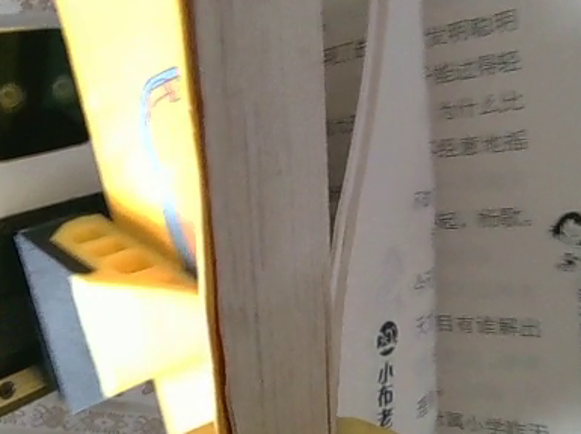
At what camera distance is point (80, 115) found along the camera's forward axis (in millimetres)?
199

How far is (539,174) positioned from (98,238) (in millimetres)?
119

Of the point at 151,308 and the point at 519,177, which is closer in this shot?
the point at 519,177

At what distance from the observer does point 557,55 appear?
0.389ft

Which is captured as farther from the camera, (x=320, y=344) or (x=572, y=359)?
(x=572, y=359)

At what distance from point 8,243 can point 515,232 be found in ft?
0.49

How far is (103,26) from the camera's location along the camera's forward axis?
0.16 meters

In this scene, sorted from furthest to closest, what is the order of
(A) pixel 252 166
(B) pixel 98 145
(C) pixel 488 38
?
(B) pixel 98 145 > (C) pixel 488 38 > (A) pixel 252 166

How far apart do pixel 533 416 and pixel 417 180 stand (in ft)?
0.20

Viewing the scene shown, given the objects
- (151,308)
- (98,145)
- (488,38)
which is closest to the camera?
(488,38)

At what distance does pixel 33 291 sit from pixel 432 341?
0.12 metres

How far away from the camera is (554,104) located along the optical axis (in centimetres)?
12.1

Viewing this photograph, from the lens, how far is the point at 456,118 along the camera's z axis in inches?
5.23

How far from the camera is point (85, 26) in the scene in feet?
0.53

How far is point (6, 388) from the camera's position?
19.2cm

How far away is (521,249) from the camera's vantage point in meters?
0.13

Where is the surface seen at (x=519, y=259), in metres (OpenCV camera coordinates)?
(0.051, 0.010, 0.132)

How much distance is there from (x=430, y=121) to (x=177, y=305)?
0.08 metres

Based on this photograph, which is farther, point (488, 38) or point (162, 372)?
point (162, 372)

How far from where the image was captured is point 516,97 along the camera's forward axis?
12.4 centimetres

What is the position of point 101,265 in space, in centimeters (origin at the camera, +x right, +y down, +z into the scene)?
(-5.1, 1.3, 15.7)

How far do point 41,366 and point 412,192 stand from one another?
0.14m

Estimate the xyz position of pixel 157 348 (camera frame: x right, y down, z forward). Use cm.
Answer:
(-3.4, 3.4, 15.0)
